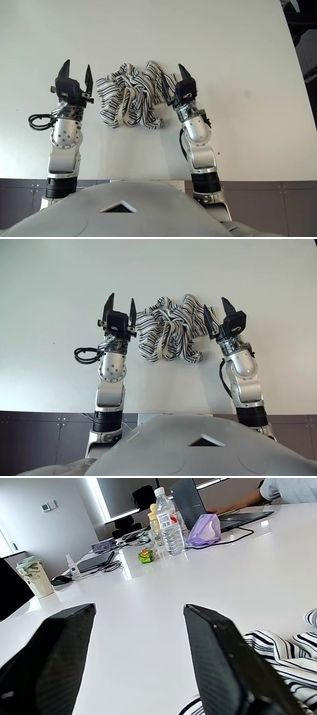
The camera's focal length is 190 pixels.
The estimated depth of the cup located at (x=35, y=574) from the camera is 70.5 centimetres.
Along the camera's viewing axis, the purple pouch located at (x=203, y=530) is 69.5 centimetres out.
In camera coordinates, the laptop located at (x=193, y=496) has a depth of 82.2 centimetres.
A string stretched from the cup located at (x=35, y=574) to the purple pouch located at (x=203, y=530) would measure 63.3 centimetres.
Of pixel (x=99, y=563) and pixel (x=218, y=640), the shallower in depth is pixel (x=218, y=640).
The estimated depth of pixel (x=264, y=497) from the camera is 108.8 centimetres.
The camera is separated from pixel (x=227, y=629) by 6.9 centimetres.
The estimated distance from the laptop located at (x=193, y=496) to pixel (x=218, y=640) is 87.6 centimetres.
